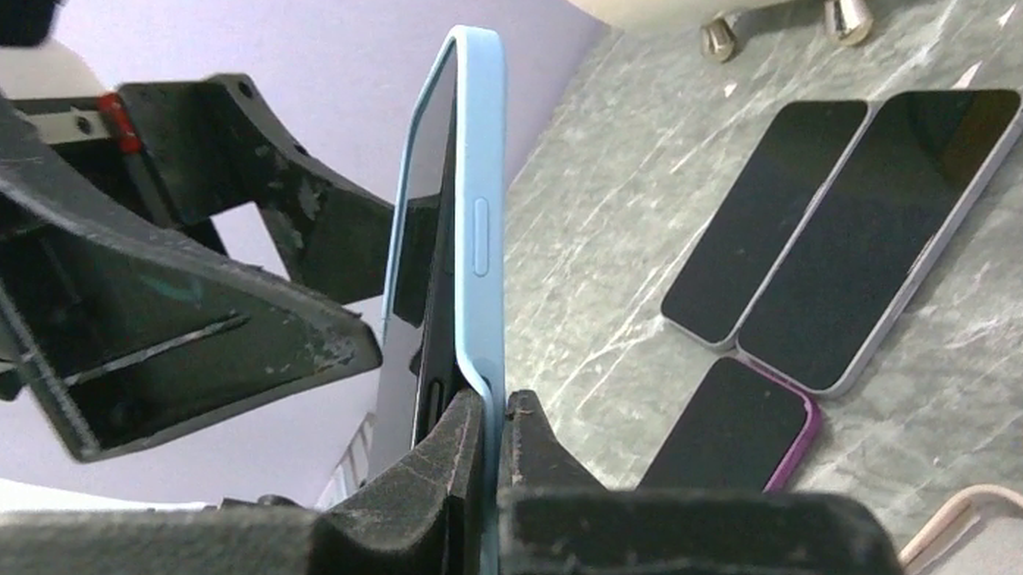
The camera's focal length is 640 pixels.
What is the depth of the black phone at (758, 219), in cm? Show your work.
Physical size ≈ 14.5 cm
Edge pixels: (690, 335), (829, 102)
Size in pixels = √((829 − 690)² + (335 − 102)²) = 271 px
Depth = focal length × physical size ÷ size in pixels = 640 × 14.5 ÷ 271 = 34.2 cm
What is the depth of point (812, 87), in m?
0.374
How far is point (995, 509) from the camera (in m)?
0.201
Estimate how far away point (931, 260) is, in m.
0.257
